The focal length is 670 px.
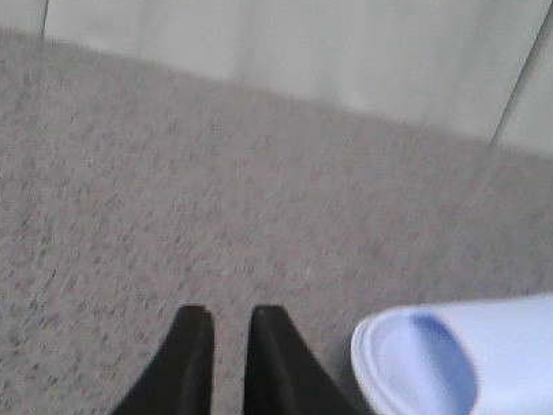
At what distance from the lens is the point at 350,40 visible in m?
0.614

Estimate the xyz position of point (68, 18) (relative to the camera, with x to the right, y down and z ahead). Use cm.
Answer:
(-18.7, -17.0, 59.0)

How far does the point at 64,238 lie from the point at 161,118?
173 millimetres

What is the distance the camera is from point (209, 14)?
0.594 m

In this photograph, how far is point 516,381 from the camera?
312mm

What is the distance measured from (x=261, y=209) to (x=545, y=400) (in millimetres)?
212

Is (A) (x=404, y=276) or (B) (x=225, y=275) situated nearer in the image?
(B) (x=225, y=275)

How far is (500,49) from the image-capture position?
616 mm

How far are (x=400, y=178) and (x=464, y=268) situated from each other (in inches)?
4.26

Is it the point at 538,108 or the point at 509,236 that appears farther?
the point at 538,108

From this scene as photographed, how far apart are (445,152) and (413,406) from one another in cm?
34.8

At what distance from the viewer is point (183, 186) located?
45.3 centimetres

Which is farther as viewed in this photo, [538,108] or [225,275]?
[538,108]

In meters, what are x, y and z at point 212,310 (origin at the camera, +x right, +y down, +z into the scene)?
(-0.034, 0.055, 0.362)

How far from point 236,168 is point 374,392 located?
0.227m

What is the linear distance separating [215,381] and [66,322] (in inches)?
3.05

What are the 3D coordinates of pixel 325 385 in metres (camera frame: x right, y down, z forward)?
(0.006, 0.023, 0.089)

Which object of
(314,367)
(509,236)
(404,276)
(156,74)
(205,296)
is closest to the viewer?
(314,367)

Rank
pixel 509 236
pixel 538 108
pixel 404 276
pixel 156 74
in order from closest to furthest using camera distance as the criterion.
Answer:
pixel 404 276 → pixel 509 236 → pixel 156 74 → pixel 538 108

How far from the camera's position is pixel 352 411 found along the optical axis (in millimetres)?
84

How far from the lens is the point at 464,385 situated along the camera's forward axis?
12.60 inches

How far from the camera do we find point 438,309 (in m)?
0.360

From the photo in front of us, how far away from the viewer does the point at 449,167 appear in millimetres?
593
